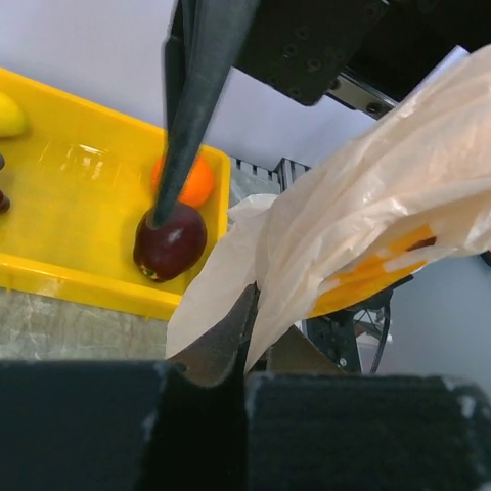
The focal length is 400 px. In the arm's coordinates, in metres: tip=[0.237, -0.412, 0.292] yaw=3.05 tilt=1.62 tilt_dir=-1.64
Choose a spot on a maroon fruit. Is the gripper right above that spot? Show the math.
Maroon fruit: pixel (166, 251)
Going straight down, the gripper lands at: (128, 467)
Gap right in the picture: about -0.022 m (measured parallel to the ground, though from here the point appears right of the landing spot)
Gap up in the picture: about 0.184 m
Picture right, in the arm's axes = (cos(yaw), sin(yaw)) = (cos(3.05), sin(3.05)) = (-0.996, 0.091)
Picture up, in the arm's axes = (-sin(yaw), cos(yaw)) = (-0.091, -0.996)
Move = gap right * picture right + gap up * picture up = -0.022 * (-0.996, 0.091) + 0.184 * (-0.091, -0.996) = (0.005, -0.185) m
Goal = tip + move = (0.237, -0.412) + (0.005, -0.185) = (0.242, -0.597) m
Length of the move = sqrt(0.005^2 + (-0.185)^2) = 0.185 m
Lined up (within 0.02 m)? 0.185 >= 0.02, so no
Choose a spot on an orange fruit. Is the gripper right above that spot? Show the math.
Orange fruit: pixel (197, 188)
Going straight down, the gripper lands at: (128, 467)
Gap right in the picture: about -0.006 m (measured parallel to the ground, though from here the point appears right of the landing spot)
Gap up in the picture: about 0.292 m
Picture right, in the arm's axes = (cos(yaw), sin(yaw)) = (cos(3.05), sin(3.05)) = (-0.996, 0.091)
Picture up, in the arm's axes = (-sin(yaw), cos(yaw)) = (-0.091, -0.996)
Move = gap right * picture right + gap up * picture up = -0.006 * (-0.996, 0.091) + 0.292 * (-0.091, -0.996) = (-0.021, -0.291) m
Goal = tip + move = (0.237, -0.412) + (-0.021, -0.291) = (0.216, -0.703) m
Length of the move = sqrt((-0.021)^2 + (-0.291)^2) = 0.292 m
Lined up (within 0.02 m)? 0.292 >= 0.02, so no
